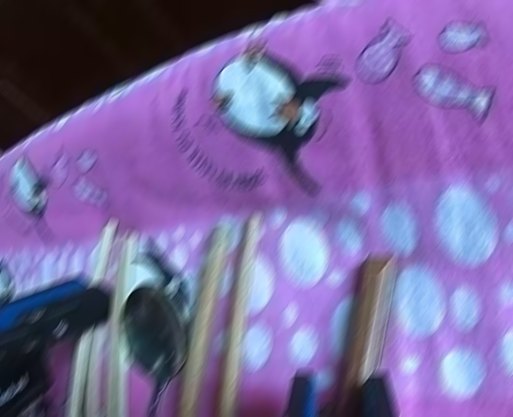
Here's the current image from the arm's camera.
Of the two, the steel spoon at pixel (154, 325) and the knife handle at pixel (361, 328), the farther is the steel spoon.
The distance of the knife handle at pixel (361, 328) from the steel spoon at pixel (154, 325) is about 9 centimeters.
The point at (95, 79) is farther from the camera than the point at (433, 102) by 72 centimeters.
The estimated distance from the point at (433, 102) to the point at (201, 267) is 12 centimeters.
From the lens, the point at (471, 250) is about 12 centimeters away.
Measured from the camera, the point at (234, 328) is 16 centimeters away.
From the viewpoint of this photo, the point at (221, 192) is 18 centimeters away.
